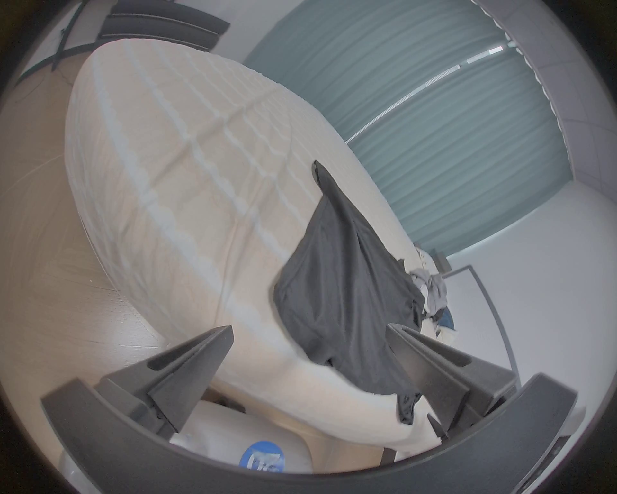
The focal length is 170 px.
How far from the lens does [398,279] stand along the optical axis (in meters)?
0.464

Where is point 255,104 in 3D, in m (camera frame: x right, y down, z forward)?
(-0.122, -0.336, 0.308)

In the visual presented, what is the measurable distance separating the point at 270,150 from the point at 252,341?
0.912 feet

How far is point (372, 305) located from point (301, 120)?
0.635 meters

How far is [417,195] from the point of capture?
1.434 meters

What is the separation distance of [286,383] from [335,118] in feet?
6.094

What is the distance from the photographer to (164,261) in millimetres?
106

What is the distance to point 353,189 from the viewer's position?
1.793ft

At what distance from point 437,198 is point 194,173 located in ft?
6.261

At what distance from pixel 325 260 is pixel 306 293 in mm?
62

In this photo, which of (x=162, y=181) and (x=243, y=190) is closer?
(x=162, y=181)

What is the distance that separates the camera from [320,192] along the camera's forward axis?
0.324m

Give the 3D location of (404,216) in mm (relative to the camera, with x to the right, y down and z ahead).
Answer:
(1012, -321, 1594)

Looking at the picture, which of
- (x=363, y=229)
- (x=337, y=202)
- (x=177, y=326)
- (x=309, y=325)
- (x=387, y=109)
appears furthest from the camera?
(x=387, y=109)

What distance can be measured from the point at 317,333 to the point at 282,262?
0.084m

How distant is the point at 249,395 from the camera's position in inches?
4.93

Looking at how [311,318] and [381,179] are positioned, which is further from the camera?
[381,179]

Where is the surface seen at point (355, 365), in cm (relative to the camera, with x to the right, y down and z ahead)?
(6.0, 15.0, 17.9)

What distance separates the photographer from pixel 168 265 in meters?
0.107

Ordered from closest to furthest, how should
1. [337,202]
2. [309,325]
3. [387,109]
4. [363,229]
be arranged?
[309,325], [337,202], [363,229], [387,109]

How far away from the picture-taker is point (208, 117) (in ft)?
0.587

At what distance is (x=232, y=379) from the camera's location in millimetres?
120
